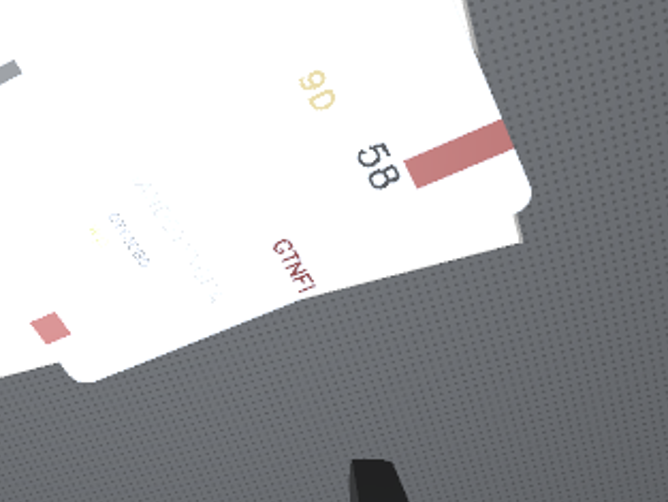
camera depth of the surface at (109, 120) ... 385 millimetres
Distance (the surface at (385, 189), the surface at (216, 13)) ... 112 millimetres
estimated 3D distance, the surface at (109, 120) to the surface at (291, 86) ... 83 millimetres
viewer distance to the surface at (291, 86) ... 380 millimetres
